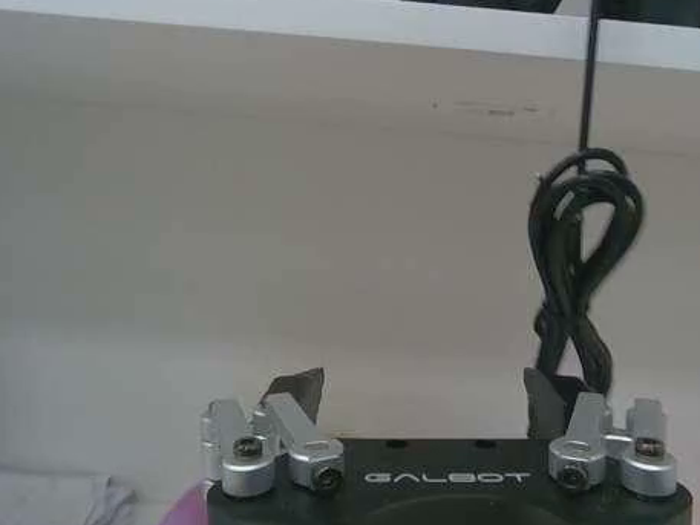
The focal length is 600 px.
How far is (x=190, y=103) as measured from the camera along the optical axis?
1.472 feet

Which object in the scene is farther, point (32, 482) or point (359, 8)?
point (32, 482)

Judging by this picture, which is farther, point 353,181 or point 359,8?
point 353,181

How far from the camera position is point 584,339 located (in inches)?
9.50

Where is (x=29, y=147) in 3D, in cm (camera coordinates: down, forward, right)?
(-9.4, 50.6, -26.0)

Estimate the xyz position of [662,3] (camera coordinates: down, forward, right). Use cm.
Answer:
(-12.0, 26.4, 14.5)

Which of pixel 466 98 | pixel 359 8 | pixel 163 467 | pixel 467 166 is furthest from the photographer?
pixel 163 467

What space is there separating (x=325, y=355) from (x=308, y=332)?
0.077ft

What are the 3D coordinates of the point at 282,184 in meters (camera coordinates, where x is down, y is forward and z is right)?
(-0.063, 0.490, -0.054)

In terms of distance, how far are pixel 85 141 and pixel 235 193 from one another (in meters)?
0.129

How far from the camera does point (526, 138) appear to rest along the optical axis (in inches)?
17.71

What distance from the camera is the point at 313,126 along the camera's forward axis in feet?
1.579

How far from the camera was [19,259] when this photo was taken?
0.516 meters

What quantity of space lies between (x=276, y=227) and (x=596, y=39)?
31.2cm

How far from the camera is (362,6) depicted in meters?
0.246

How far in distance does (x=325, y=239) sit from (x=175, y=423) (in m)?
0.200

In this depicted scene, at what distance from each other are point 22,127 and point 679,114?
0.487 m

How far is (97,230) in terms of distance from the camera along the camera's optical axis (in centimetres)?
50.8

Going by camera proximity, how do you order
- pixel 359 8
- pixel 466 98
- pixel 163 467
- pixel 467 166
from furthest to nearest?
pixel 163 467, pixel 467 166, pixel 466 98, pixel 359 8

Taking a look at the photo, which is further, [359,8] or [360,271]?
[360,271]

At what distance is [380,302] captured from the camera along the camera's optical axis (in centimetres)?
49.2

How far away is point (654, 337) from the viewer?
0.475 metres

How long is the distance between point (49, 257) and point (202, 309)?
0.134m
